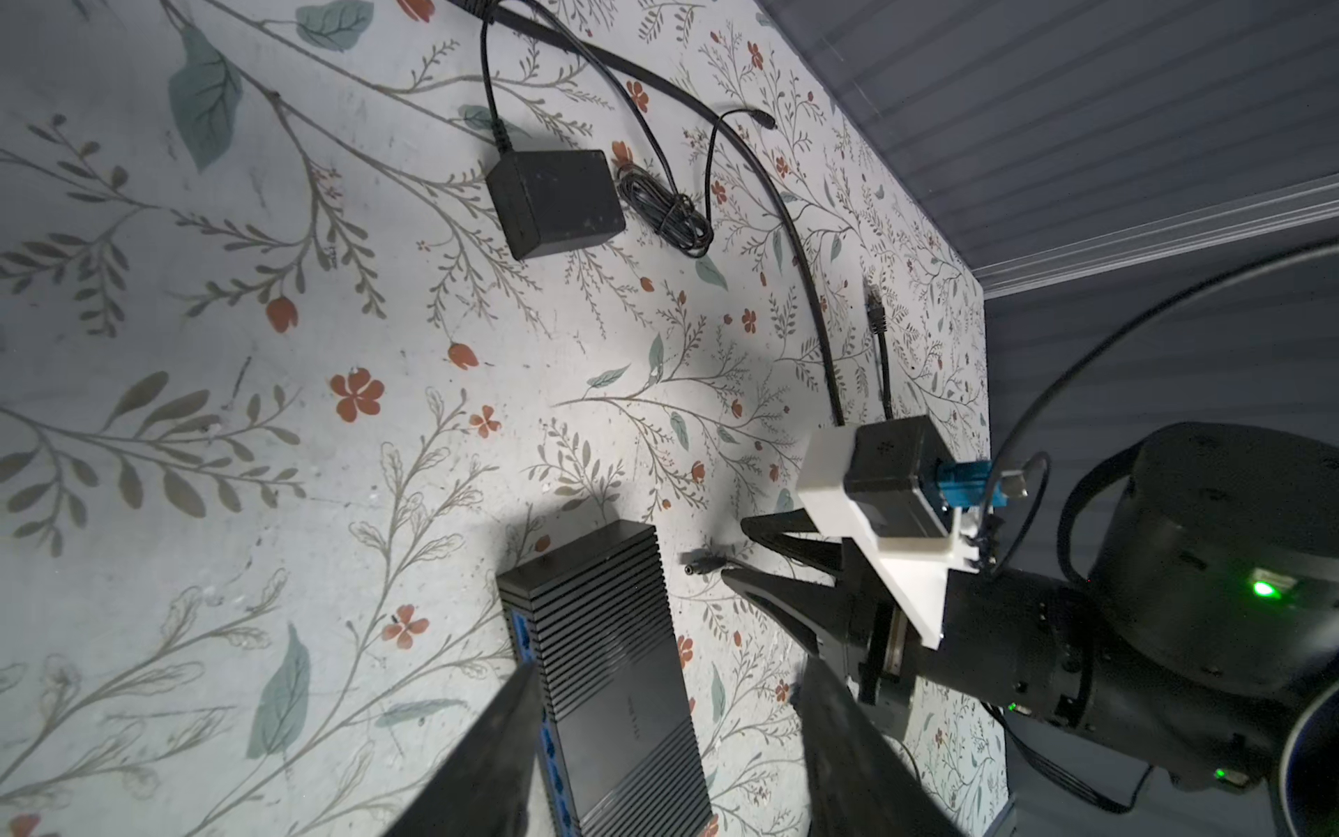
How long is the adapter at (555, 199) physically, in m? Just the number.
0.053
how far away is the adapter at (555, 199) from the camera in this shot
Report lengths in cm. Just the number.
19.5
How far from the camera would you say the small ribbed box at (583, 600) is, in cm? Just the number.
18.9
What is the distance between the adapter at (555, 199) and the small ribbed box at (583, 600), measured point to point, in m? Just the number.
0.154
